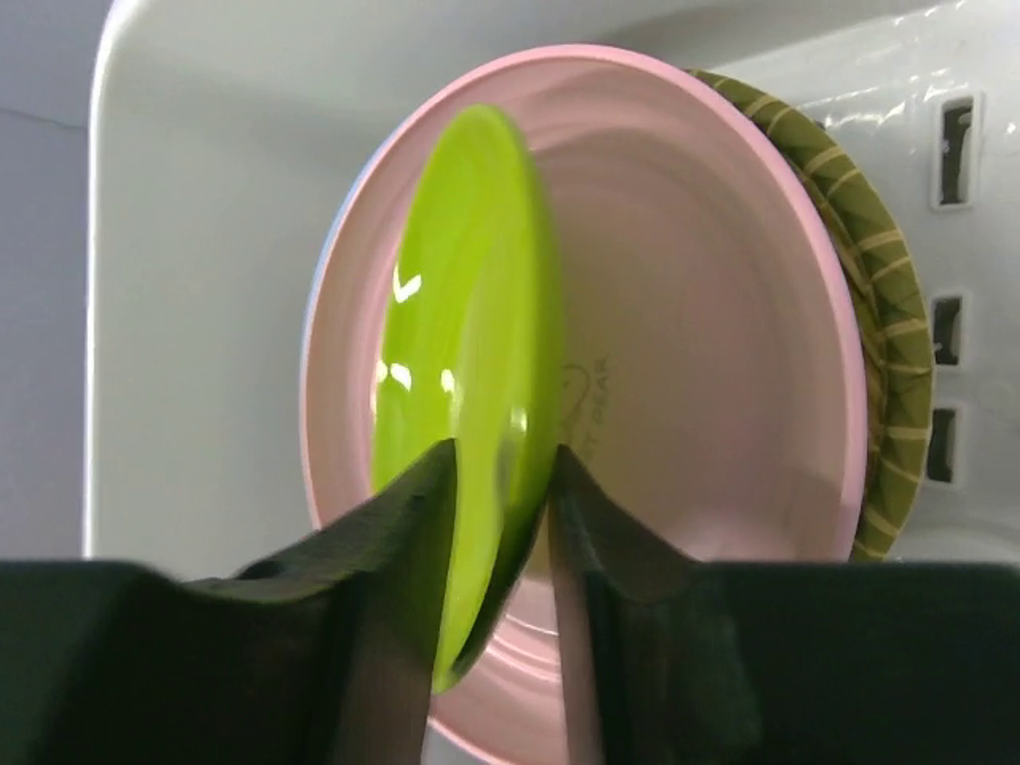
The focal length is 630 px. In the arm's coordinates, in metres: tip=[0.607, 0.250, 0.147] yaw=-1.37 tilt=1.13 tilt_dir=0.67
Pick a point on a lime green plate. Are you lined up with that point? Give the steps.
Lime green plate: at (472, 338)
Where the gripper would land if lowered straight down: (615, 449)
Gap right in the picture ≈ -0.020 m
Gap up in the picture ≈ 0.031 m
Picture right, in the arm's axes = (cos(yaw), sin(yaw)) = (cos(-1.37), sin(-1.37)) = (0.199, -0.980)
Picture up, in the arm's axes = (-sin(yaw), cos(yaw)) = (0.980, 0.199)
Move = gap right × picture right + gap up × picture up = -0.020 × (0.199, -0.980) + 0.031 × (0.980, 0.199) = (0.026, 0.026) m
New position = tip + move = (0.607, 0.250) + (0.026, 0.026) = (0.633, 0.276) m
Length of the move = √(0.026² + 0.026²) = 0.037 m
Lined up (within 0.02 m)? 0.037 ≥ 0.02, so no
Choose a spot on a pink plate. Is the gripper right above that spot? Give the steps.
Pink plate: at (713, 375)
Where the gripper would land if lowered straight down: (615, 449)
Gap right in the picture ≈ 0.033 m
Gap up in the picture ≈ 0.020 m
Picture right, in the arm's axes = (cos(yaw), sin(yaw)) = (cos(-1.37), sin(-1.37)) = (0.199, -0.980)
Picture up, in the arm's axes = (-sin(yaw), cos(yaw)) = (0.980, 0.199)
Move = gap right × picture right + gap up × picture up = 0.033 × (0.199, -0.980) + 0.020 × (0.980, 0.199) = (0.026, -0.028) m
New position = tip + move = (0.607, 0.250) + (0.026, -0.028) = (0.633, 0.222) m
Length of the move = √(0.026² + (-0.028)²) = 0.038 m
Lined up (within 0.02 m)? 0.038 ≥ 0.02, so no
